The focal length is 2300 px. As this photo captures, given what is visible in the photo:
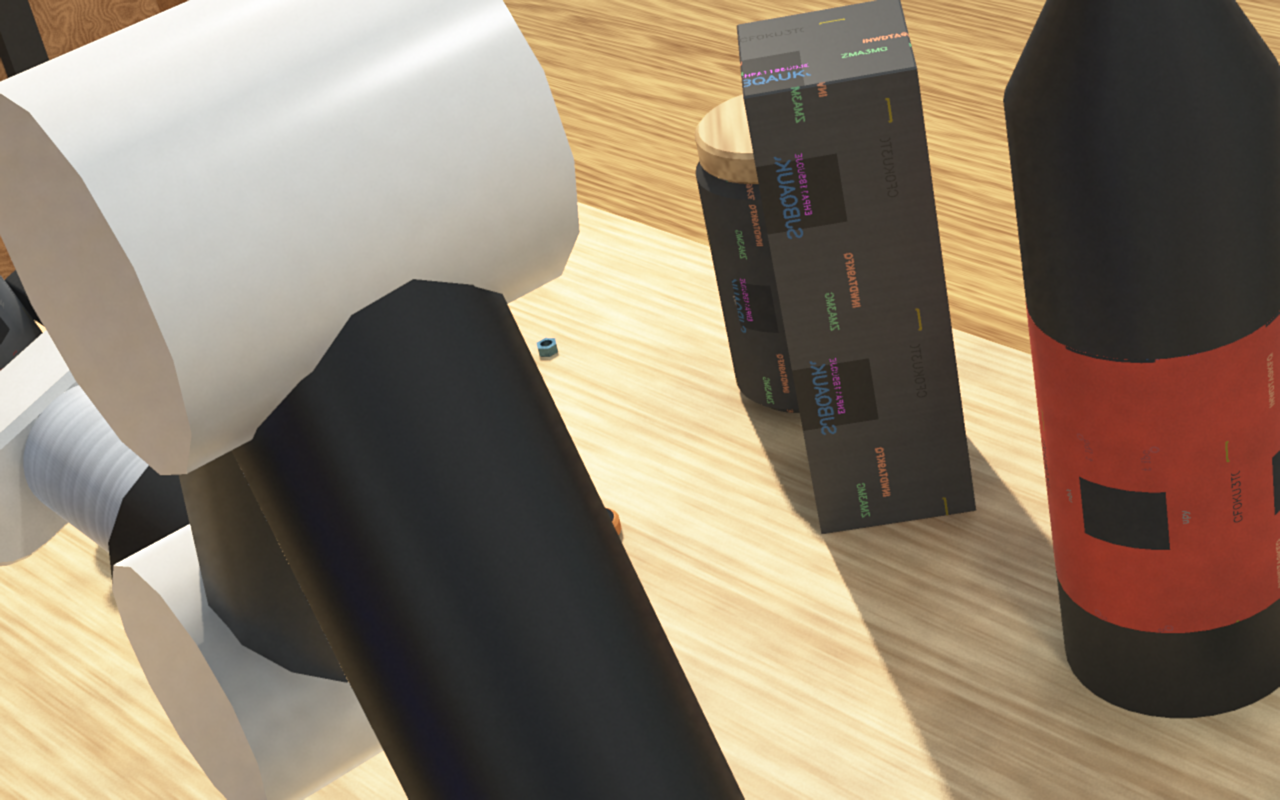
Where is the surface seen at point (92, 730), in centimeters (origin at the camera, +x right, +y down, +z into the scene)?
(-22.5, 13.6, 94.6)

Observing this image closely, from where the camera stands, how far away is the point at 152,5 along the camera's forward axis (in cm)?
286.0

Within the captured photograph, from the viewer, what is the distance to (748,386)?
1.046 meters

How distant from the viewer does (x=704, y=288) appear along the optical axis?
115.4 cm

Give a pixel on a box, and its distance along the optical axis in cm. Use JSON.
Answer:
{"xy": [858, 262], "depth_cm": 89.3}

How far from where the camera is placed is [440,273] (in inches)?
19.14

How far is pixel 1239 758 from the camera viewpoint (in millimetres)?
810

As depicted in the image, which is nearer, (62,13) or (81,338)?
(81,338)

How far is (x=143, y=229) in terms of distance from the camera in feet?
1.467

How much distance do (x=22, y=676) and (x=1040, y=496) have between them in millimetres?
439

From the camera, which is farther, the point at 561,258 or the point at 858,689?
the point at 858,689

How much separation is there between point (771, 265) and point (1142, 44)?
1.020 ft

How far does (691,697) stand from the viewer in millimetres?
523

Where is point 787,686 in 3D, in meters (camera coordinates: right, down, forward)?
(0.057, 0.110, 0.887)

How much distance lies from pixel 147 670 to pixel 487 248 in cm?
29.7

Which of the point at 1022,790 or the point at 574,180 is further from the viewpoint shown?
the point at 1022,790

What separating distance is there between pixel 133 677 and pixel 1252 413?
478 mm

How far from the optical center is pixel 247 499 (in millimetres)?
569
